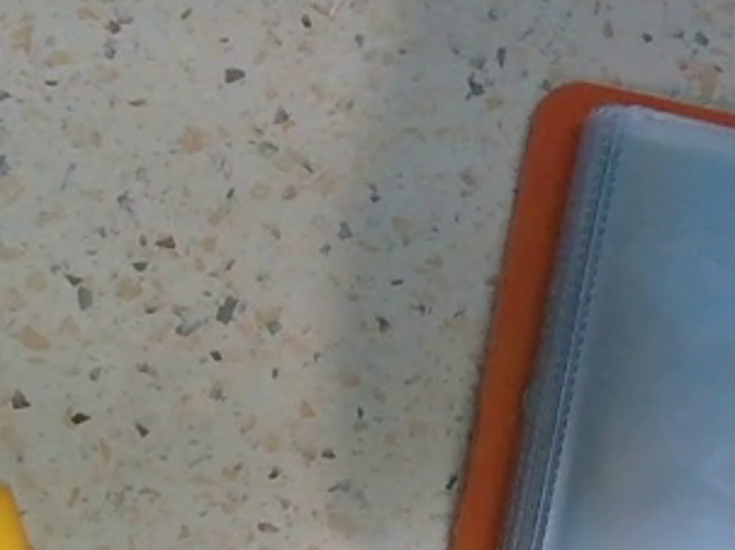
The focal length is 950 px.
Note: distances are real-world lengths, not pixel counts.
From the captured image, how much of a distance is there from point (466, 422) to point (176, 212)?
0.055 m

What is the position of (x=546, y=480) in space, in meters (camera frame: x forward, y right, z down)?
(0.145, 0.027, 0.031)

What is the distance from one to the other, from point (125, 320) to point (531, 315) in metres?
0.061

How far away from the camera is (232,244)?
145 millimetres

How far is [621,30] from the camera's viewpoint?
0.497 feet

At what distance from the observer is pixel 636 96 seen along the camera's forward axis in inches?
5.92

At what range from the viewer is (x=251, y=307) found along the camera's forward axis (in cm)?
14.6

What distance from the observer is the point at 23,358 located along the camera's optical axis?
5.61 inches

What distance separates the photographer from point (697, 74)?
154 mm

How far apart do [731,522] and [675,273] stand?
40 millimetres

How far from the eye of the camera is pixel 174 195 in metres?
0.144

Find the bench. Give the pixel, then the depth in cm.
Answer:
(66,100), 14.1 cm

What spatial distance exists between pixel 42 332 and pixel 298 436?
4.0cm

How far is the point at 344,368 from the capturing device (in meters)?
0.149

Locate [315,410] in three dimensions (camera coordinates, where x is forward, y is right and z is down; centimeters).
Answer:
(14.8, -0.8, 2.0)
